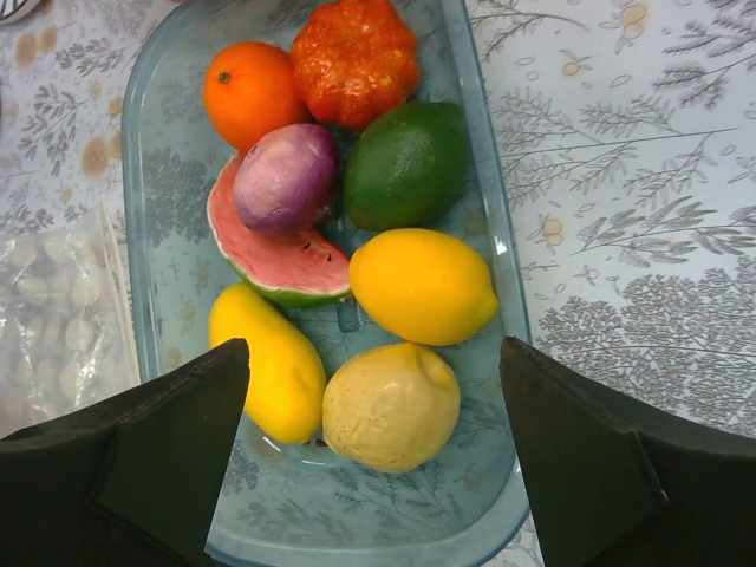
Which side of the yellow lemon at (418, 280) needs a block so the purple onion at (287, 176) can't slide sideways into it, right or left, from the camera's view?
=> Left
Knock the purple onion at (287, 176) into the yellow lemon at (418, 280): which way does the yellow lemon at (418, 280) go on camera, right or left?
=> Right
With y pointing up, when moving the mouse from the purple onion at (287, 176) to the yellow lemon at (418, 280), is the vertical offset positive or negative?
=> Negative
